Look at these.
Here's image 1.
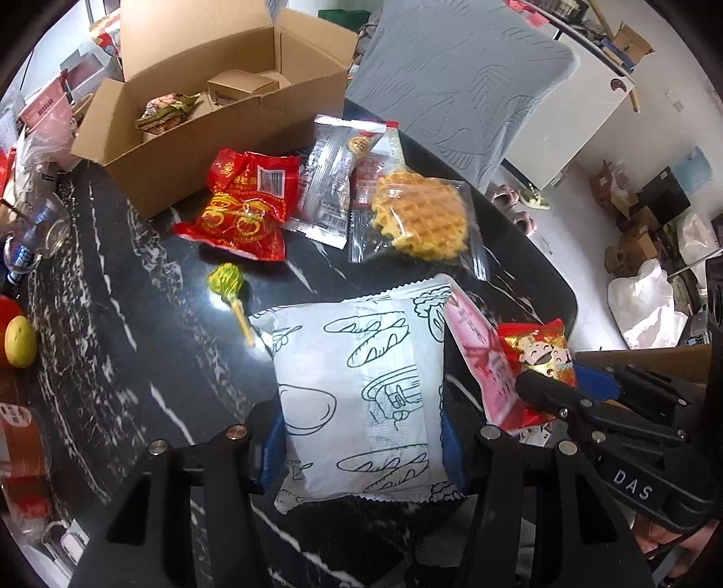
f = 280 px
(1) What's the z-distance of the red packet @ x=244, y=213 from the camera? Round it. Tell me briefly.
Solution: 19 cm or so.
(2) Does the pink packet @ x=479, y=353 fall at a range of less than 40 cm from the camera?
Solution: Yes
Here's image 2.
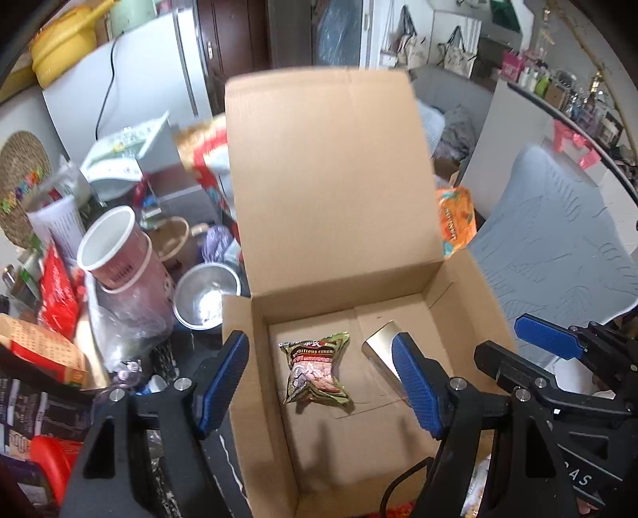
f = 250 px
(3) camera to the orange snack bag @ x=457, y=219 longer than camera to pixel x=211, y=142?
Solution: Yes
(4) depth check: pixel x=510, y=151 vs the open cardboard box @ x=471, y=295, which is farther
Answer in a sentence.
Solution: Pixel x=510, y=151 lies farther out.
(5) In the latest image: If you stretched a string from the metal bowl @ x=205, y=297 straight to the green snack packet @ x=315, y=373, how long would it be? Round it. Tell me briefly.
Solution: About 20 cm apart.
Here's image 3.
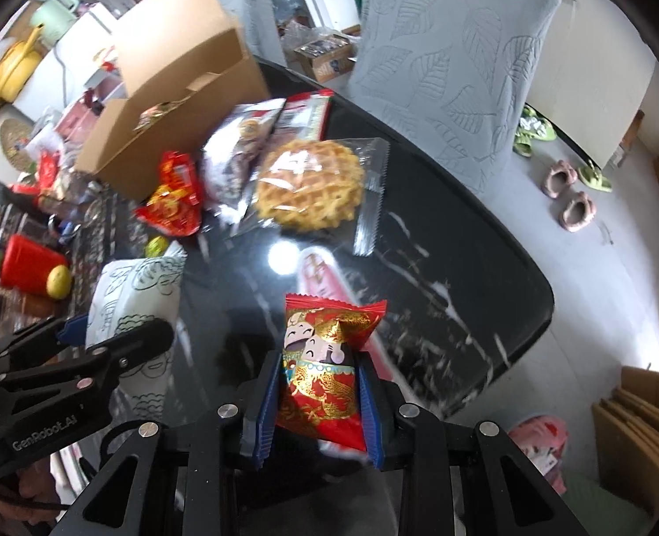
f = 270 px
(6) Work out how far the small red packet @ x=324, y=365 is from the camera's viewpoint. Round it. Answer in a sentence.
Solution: It's about 10 cm away.
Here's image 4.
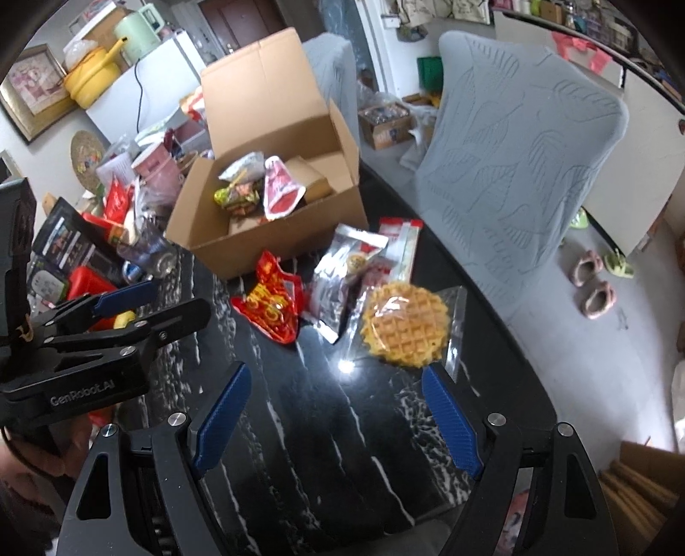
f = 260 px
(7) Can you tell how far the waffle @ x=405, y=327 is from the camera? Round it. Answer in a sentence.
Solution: I'd say 25 cm.
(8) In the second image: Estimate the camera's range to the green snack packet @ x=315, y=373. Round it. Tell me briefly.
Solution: Looks like 23 cm.
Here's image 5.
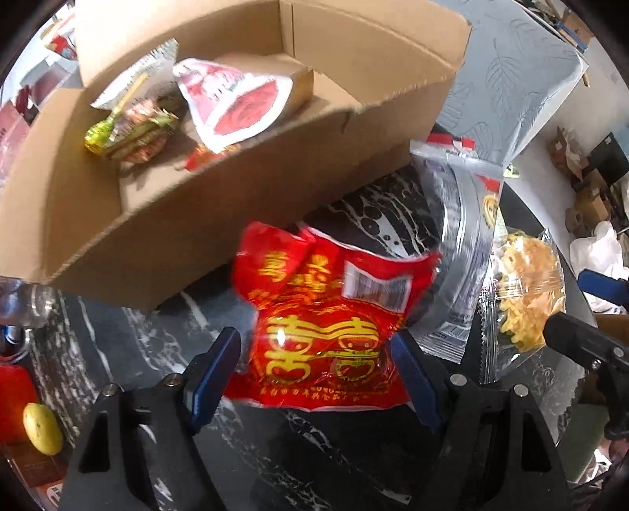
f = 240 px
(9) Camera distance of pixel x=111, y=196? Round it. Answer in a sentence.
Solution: The camera is 14 cm from pixel x=111, y=196.
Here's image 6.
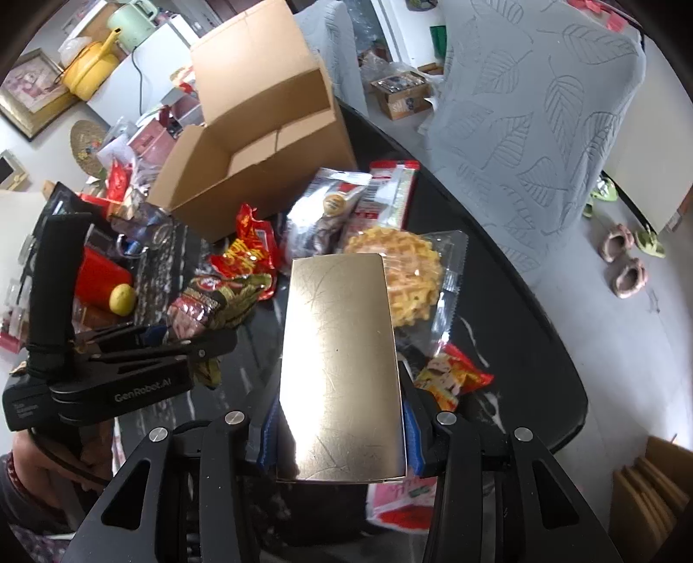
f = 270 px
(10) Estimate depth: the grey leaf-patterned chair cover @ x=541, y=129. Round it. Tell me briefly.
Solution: Somewhere near 30 cm.
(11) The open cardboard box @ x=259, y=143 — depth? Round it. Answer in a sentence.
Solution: The camera is 41 cm from the open cardboard box @ x=259, y=143.
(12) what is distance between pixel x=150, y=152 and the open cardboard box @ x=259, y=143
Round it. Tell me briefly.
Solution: Close to 24 cm.
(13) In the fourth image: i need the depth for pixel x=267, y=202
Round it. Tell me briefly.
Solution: 37 cm.
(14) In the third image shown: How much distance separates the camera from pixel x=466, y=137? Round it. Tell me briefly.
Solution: 42 cm.
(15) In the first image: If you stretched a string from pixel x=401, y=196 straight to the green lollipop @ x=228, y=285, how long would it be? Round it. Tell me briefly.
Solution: Somewhere around 15 cm.
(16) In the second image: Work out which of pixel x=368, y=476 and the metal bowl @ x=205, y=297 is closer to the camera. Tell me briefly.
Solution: Should be pixel x=368, y=476.
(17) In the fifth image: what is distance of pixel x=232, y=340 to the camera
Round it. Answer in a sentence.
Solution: It's about 10 cm away.
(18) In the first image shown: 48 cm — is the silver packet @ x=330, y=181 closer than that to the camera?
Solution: Yes
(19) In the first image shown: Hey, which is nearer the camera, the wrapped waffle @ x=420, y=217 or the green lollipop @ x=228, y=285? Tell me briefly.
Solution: Closer: the green lollipop
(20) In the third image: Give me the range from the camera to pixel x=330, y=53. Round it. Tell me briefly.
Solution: About 126 cm.
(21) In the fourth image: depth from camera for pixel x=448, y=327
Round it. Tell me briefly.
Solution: Around 24 cm.
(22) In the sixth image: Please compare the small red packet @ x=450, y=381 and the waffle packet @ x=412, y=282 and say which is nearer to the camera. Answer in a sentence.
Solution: I'd say the small red packet.
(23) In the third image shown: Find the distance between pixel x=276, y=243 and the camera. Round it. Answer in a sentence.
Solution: It's about 22 cm away.
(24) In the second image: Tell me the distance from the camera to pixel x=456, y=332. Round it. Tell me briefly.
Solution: 26 cm from the camera.
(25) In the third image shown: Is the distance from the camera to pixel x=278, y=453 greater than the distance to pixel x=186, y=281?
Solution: No
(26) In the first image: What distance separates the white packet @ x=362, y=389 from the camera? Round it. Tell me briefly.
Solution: Somewhere near 9 cm.
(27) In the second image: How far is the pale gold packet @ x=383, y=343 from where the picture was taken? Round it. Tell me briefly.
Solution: Roughly 26 cm from the viewpoint.
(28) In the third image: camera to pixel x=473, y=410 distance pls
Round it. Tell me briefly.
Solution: Looks like 68 cm.
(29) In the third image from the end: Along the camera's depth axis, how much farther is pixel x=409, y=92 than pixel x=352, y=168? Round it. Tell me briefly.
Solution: Around 135 cm deeper.
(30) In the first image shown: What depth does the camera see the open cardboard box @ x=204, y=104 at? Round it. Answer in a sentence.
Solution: I'd estimate 26 cm.
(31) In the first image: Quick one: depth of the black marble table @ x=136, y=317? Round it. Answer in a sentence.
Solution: I'd estimate 18 cm.
